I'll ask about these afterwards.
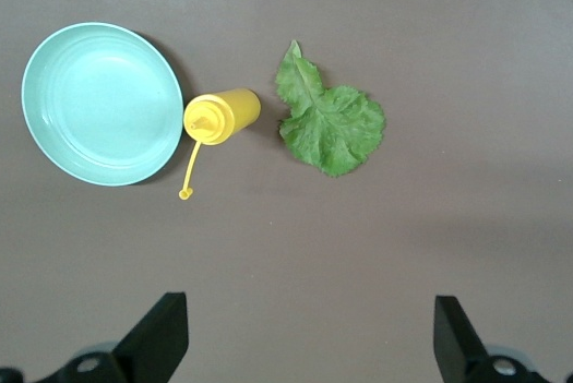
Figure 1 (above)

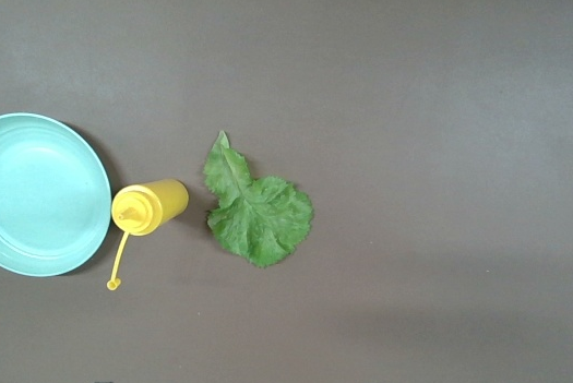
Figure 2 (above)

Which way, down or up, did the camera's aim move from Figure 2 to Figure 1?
Down.
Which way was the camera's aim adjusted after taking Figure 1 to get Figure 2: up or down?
Up.
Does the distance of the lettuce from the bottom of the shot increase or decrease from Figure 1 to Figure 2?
Decrease.
